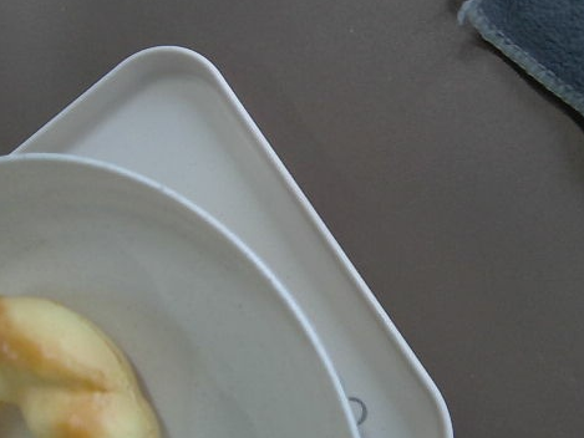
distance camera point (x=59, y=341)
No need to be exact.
19 cm
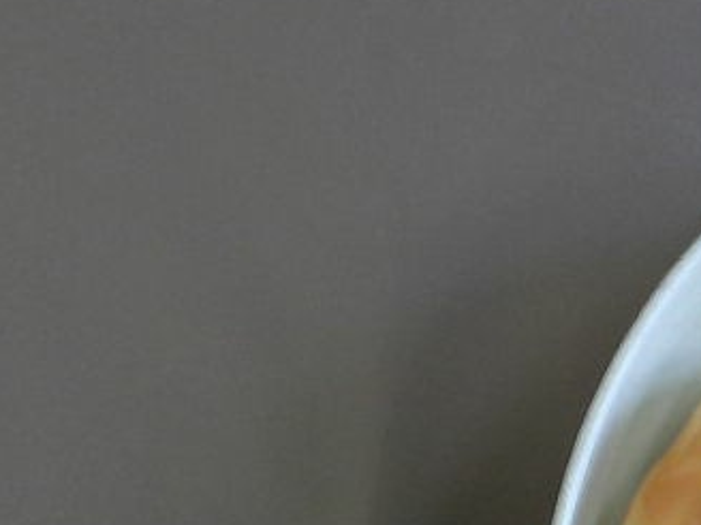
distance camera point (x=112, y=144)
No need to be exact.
17 cm
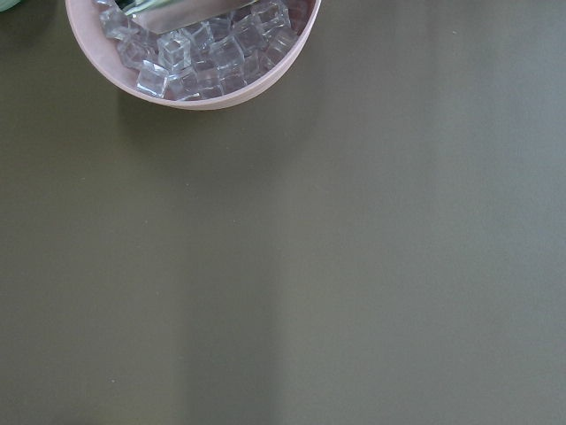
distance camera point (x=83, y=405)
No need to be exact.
40 cm
